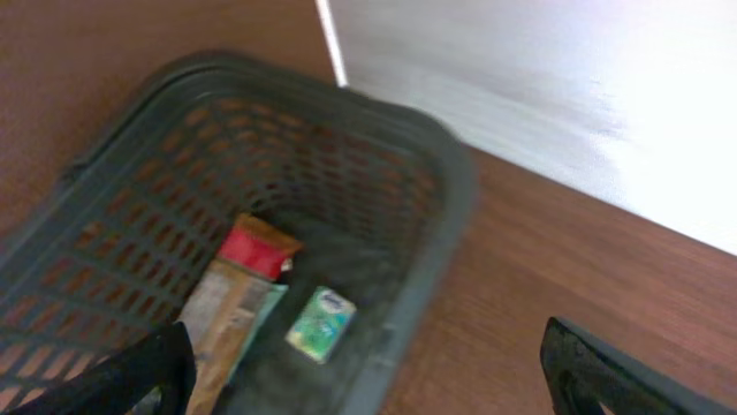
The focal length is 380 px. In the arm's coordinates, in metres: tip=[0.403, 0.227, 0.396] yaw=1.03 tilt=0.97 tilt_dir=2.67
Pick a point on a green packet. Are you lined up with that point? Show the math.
Green packet: at (324, 321)
Going straight down, the gripper lands at: (390, 381)
Offset right in the picture ≈ -0.091 m
Offset up in the picture ≈ 0.085 m
Picture right, in the arm's axes = (cos(yaw), sin(yaw)) = (cos(1.03), sin(1.03)) = (0.515, 0.857)
Picture up, in the arm's axes = (-sin(yaw), cos(yaw)) = (-0.857, 0.515)
Move = offset right × picture right + offset up × picture up = -0.091 × (0.515, 0.857) + 0.085 × (-0.857, 0.515) = (-0.120, -0.034) m
Target = tip + move = (0.403, 0.227) + (-0.120, -0.034) = (0.283, 0.193) m
Length of the move = √((-0.120)² + (-0.034)²) = 0.125 m
Lined up (within 0.02 m)? 0.125 ≥ 0.02, so no
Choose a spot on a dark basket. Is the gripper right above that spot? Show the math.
Dark basket: at (238, 137)
Going straight down, the gripper lands at: (390, 381)
Offset right in the picture ≈ -0.164 m
Offset up in the picture ≈ 0.246 m
Picture right, in the arm's axes = (cos(yaw), sin(yaw)) = (cos(1.03), sin(1.03)) = (0.515, 0.857)
Picture up, in the arm's axes = (-sin(yaw), cos(yaw)) = (-0.857, 0.515)
Move = offset right × picture right + offset up × picture up = -0.164 × (0.515, 0.857) + 0.246 × (-0.857, 0.515) = (-0.295, -0.014) m
Target = tip + move = (0.403, 0.227) + (-0.295, -0.014) = (0.108, 0.213) m
Length of the move = √((-0.295)² + (-0.014)²) = 0.295 m
Lined up (within 0.02 m)? 0.295 ≥ 0.02, so no
